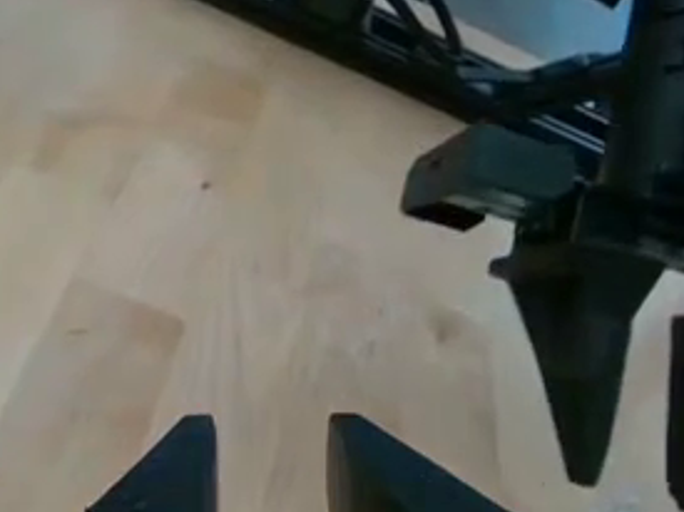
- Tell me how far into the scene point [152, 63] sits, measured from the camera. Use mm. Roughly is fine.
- 445 mm
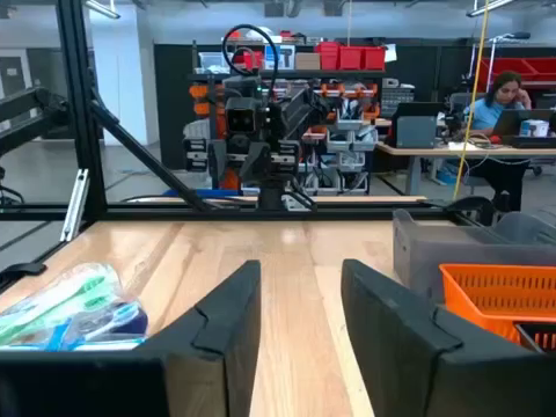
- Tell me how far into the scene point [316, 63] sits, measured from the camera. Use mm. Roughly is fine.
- 2206 mm
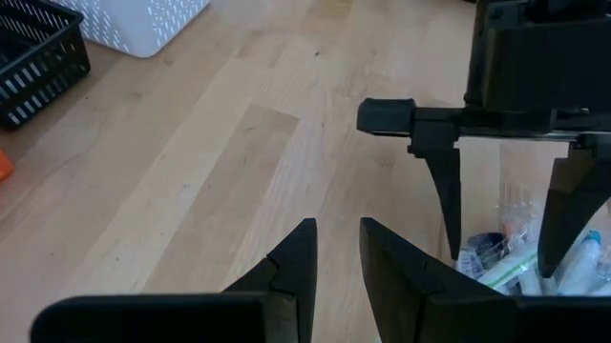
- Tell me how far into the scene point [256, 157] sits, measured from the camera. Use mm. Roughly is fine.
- 260 mm
